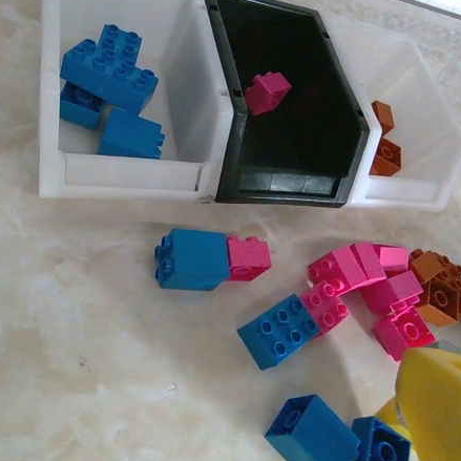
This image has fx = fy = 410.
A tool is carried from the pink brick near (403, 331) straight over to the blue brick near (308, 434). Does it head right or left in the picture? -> Left.
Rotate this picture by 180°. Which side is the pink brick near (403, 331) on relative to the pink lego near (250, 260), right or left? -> Left.
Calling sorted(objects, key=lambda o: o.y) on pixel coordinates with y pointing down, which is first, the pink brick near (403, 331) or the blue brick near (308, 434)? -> The pink brick.
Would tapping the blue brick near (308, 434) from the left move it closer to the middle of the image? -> No.
